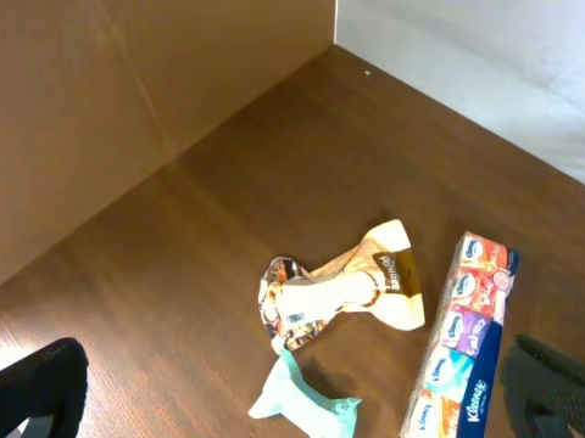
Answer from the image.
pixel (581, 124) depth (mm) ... 556
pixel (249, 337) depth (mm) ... 527
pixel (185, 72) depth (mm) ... 612
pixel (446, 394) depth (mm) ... 423
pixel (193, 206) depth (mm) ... 641
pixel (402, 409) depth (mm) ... 469
